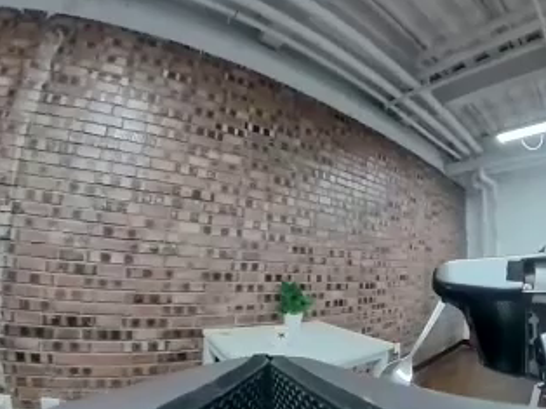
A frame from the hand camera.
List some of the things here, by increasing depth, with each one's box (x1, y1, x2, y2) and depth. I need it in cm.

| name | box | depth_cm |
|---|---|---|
| white table | [203, 320, 400, 376] | 127.8 |
| green potted plant | [278, 282, 311, 329] | 145.7 |

